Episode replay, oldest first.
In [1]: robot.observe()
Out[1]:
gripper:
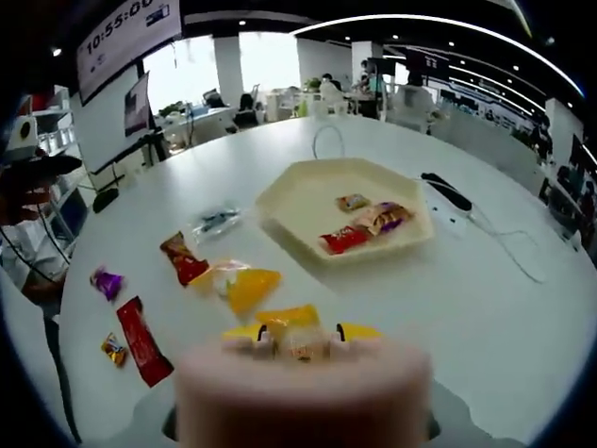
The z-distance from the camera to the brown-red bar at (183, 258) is 18.5 cm.
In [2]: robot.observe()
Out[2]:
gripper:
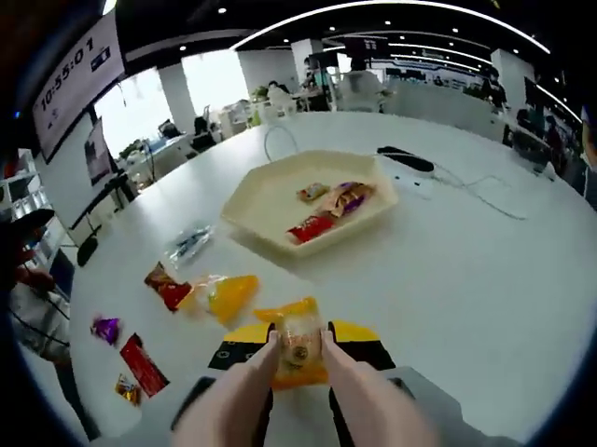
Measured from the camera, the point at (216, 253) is 21.5 cm away.
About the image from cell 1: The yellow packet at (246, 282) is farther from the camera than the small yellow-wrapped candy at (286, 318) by 3.0 cm.
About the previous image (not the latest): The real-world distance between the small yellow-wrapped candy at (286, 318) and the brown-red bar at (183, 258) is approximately 13.2 cm.
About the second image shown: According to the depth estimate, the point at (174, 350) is 12.8 cm from the camera.
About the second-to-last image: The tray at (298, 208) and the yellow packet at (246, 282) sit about 12.7 cm from each other.
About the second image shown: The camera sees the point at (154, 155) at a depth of 147.1 cm.
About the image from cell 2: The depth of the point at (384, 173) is 22.8 cm.
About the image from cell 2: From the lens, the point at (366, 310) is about 13.9 cm away.
